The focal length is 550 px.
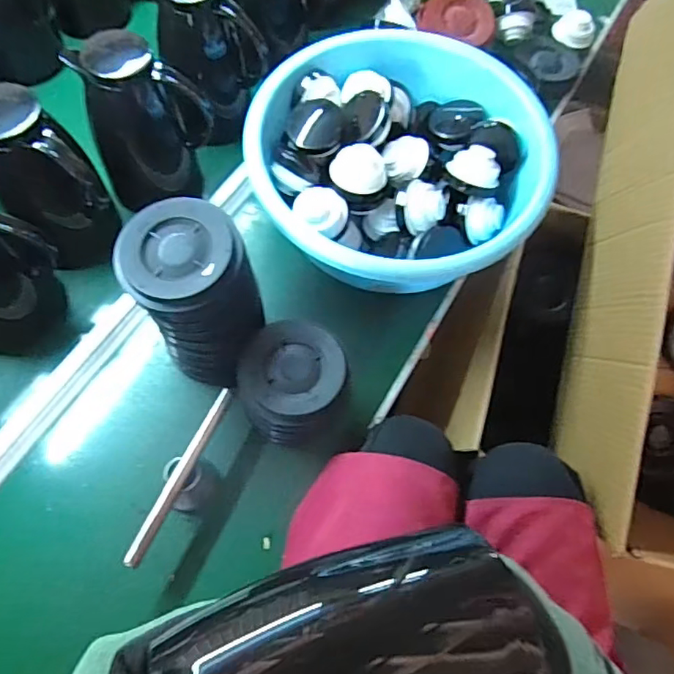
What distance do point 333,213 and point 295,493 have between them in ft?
1.139

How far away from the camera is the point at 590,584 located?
53.4 cm

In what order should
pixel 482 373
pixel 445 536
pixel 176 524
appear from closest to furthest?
1. pixel 445 536
2. pixel 176 524
3. pixel 482 373

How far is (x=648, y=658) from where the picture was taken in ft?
2.528

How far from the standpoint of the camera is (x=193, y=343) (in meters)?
0.637

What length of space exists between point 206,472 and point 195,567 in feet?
0.336

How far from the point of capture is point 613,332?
2.051ft

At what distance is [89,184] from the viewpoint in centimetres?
62.6

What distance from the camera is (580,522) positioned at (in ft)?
1.794

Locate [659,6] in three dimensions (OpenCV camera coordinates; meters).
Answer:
(0.383, -0.392, 0.648)

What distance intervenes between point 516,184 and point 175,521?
1.987 ft

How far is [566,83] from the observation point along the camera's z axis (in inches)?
36.37

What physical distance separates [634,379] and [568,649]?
1.110 feet

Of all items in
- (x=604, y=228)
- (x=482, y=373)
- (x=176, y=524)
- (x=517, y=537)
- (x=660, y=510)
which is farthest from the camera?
(x=660, y=510)

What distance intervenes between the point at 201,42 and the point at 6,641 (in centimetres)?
74.8

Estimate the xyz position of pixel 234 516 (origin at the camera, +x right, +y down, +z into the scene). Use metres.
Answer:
(-0.118, 0.207, 0.628)

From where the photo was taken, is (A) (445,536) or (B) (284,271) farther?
(B) (284,271)

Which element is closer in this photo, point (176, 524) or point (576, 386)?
point (176, 524)

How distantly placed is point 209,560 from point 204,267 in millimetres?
328

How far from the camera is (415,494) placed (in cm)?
56.5

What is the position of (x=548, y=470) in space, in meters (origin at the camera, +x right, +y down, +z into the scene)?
(0.232, 0.146, 0.598)

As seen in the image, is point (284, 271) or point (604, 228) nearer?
point (604, 228)

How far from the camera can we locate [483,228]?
736 mm
